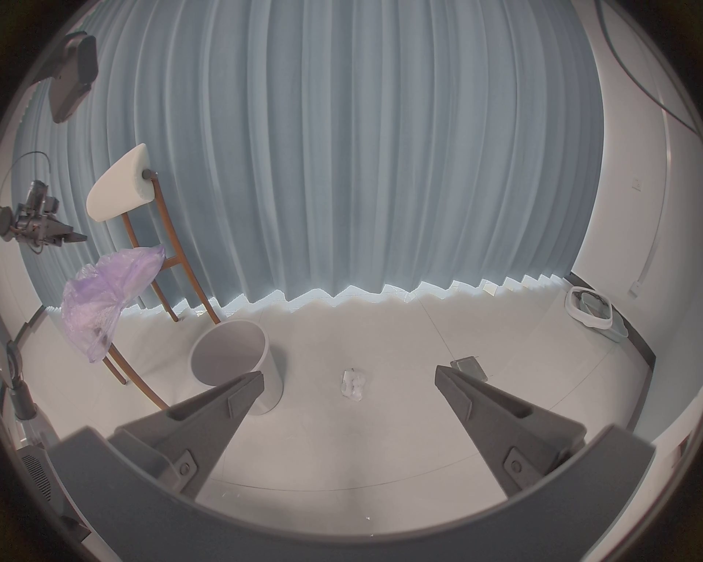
[request] Compare the depth of the point at (329, 386) and the point at (233, 298). Which is farther?
[reply] the point at (233, 298)
[request] What depth would a depth sensor at the camera report for the point at (222, 349)?
[reply] 49.6 centimetres
[request] Of the two, the point at (474, 367) and the point at (386, 324), which is closest to the camera?
[reply] the point at (474, 367)
[request] How far does the point at (330, 323) lie from the point of view of this shot?
[reply] 79.3 centimetres
[request] What depth would a depth sensor at the camera report for the point at (434, 273)?
[reply] 89.4 centimetres
[request] how far apart the point at (330, 323) and the point at (222, 349)
[reply] 42.8 centimetres
[request] What distance separates the point at (386, 324) from the point at (329, 386)?
[reply] 34.4 centimetres
